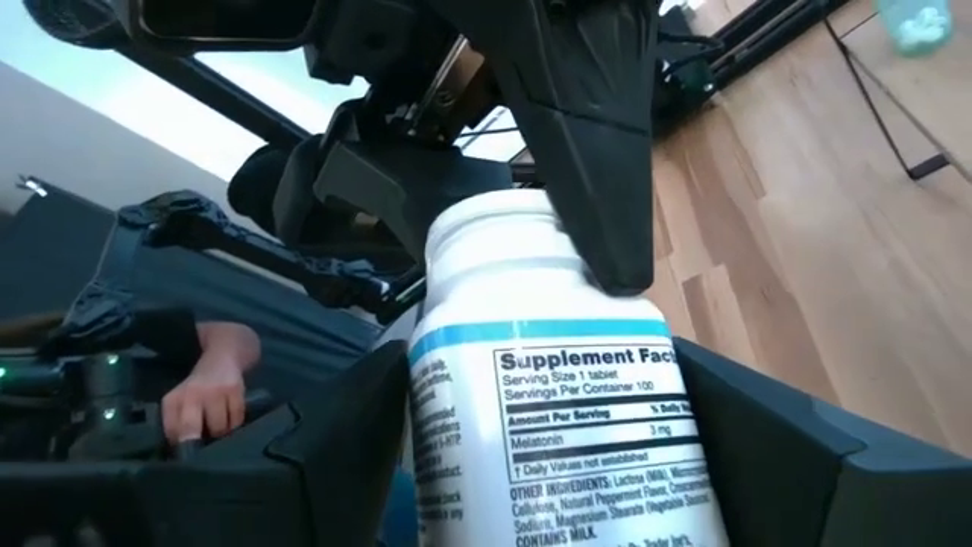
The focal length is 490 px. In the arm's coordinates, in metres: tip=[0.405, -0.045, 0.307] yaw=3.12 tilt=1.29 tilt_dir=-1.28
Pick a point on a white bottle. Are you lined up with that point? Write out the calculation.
White bottle: at (562, 461)
Spot straight below the gripper: (543, 359)
Offset right in the image ≈ 0.014 m
Offset up in the image ≈ -0.032 m
Image right, in the arm's axes = (cos(yaw), sin(yaw)) = (cos(3.12), sin(3.12)) = (-1.000, 0.022)
Image up, in the arm's axes = (-sin(yaw), cos(yaw)) = (-0.022, -1.000)
Move = offset right × image right + offset up × image up = 0.014 × (-1.000, 0.022) + (-0.032) × (-0.022, -1.000) = (-0.013, 0.032) m
New position = tip + move = (0.405, -0.045) + (-0.013, 0.032) = (0.392, -0.013) m
Distance to move = √((-0.013)² + 0.032²) = 0.035 m
Lined up (within 0.02 m)? 0.035 ≥ 0.02, so no
